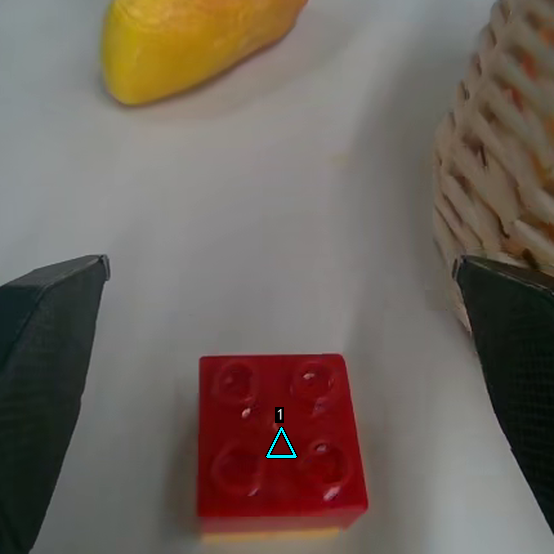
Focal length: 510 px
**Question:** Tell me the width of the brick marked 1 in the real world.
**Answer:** 3.2 cm

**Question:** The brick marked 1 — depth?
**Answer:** 10.2 cm

